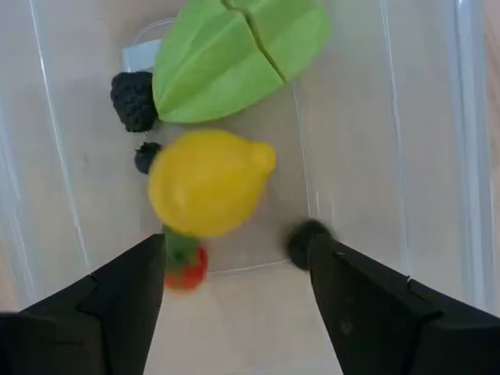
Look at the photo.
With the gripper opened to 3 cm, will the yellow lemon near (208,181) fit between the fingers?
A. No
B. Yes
A
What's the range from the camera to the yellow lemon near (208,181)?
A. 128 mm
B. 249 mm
A
